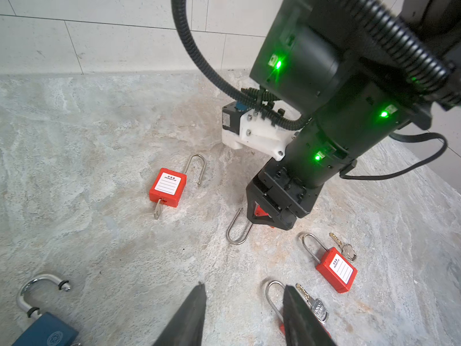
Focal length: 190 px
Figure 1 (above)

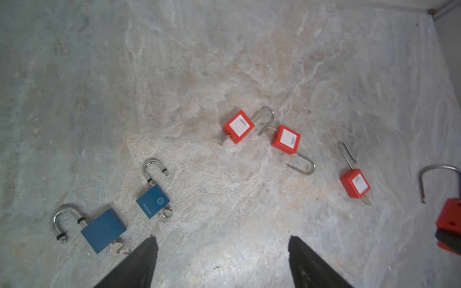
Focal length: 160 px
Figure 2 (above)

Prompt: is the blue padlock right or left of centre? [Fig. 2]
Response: left

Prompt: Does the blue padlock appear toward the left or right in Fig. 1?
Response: left

